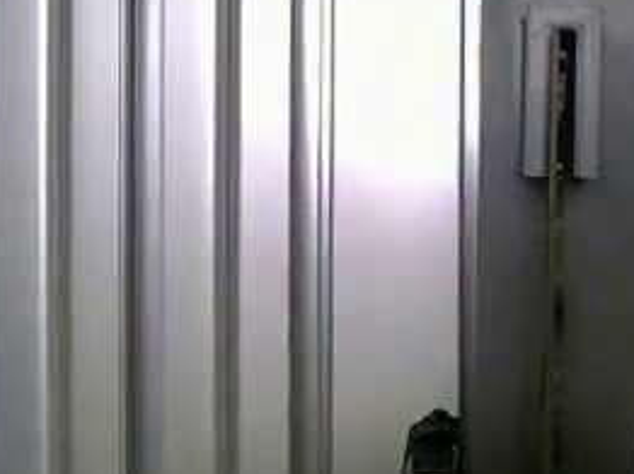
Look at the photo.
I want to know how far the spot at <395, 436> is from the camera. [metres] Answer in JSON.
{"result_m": 0.224}
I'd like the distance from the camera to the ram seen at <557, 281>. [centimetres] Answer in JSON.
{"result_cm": 20.9}
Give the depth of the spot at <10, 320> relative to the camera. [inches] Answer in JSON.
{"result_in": 9.4}
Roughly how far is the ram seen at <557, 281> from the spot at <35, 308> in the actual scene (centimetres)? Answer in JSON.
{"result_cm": 12.2}
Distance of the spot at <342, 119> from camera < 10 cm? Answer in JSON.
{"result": false}
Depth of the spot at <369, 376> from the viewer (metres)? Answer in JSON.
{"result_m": 0.225}
